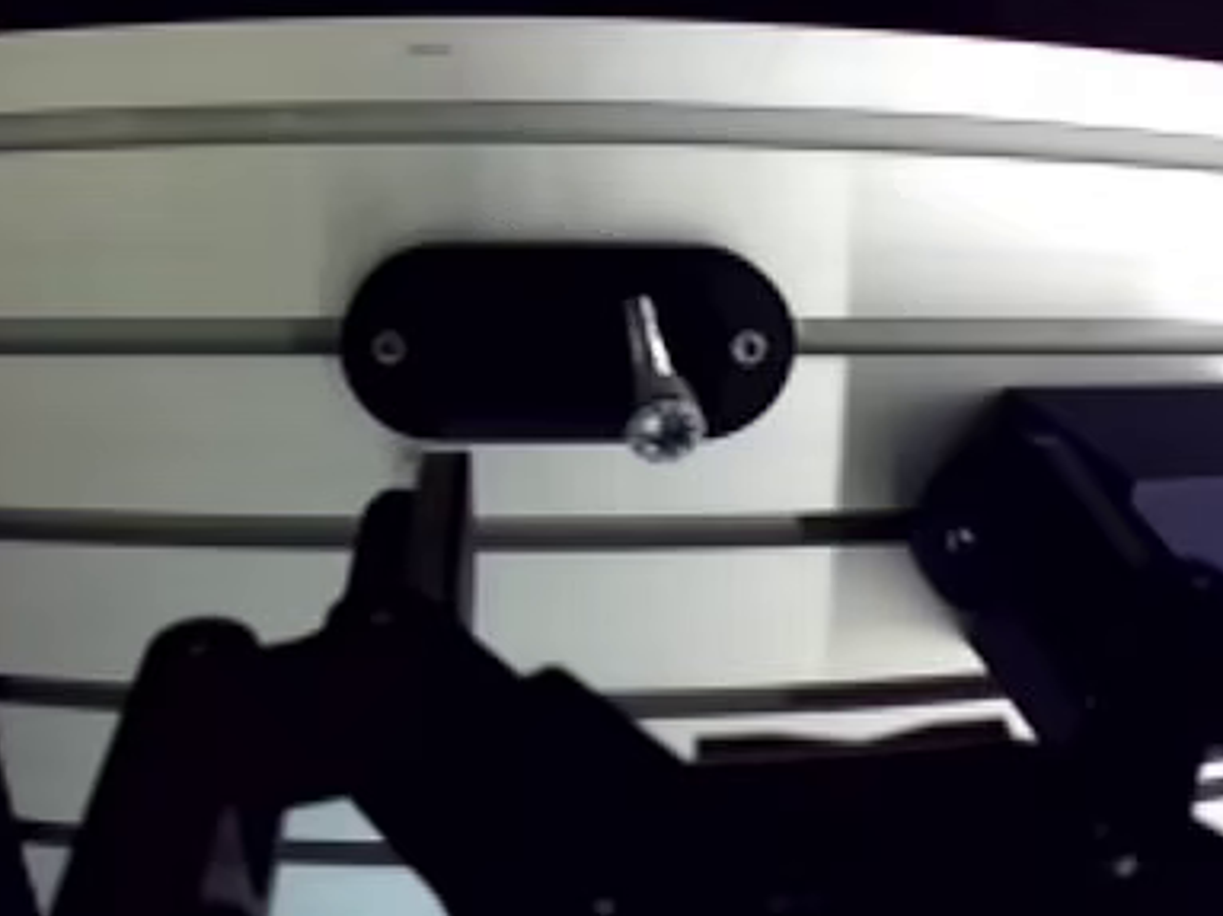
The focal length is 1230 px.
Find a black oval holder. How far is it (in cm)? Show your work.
Position in the image: (490, 355)
Edges: (340, 343), (793, 343)
Apparent size = 793 - 340 = 453 px
Physical size ≈ 10.4 cm
Depth = focal length * physical size / apparent size = 1230 * 10.4 / 453 = 28.2 cm
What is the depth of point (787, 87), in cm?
27.5
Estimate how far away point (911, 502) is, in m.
0.303
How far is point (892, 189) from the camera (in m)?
0.282
